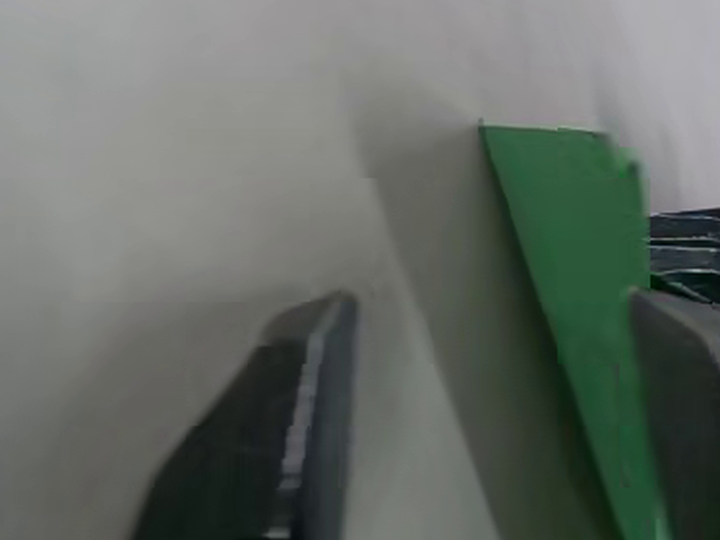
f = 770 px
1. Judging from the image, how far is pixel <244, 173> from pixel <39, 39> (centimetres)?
3
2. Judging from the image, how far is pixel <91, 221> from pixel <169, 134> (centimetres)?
2
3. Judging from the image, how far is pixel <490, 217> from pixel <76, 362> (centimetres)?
10
